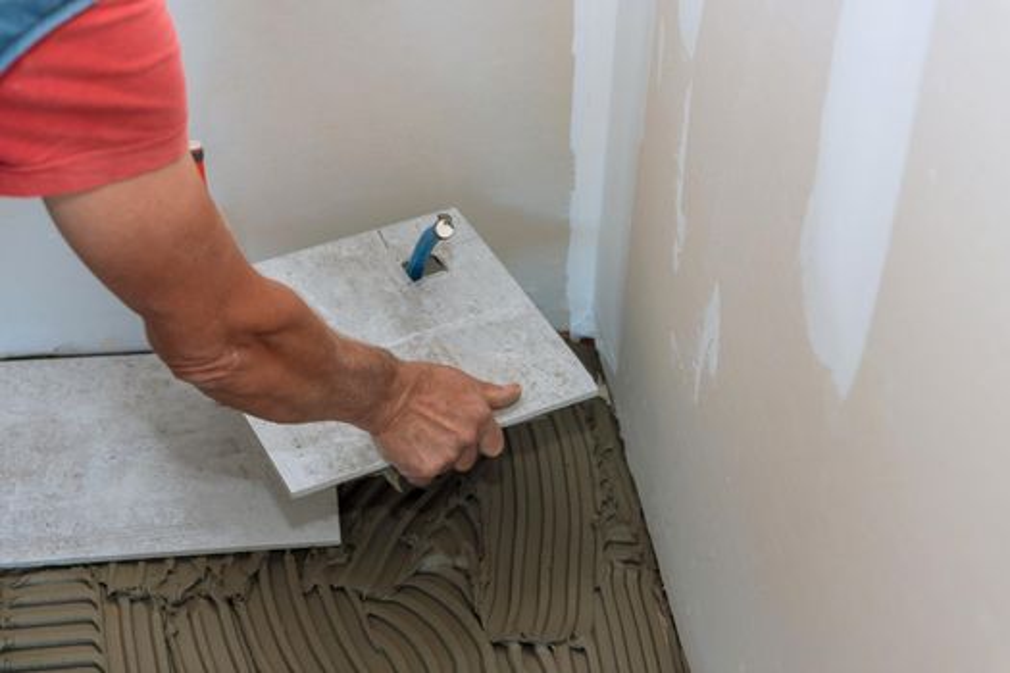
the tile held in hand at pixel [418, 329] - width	1.0ft.
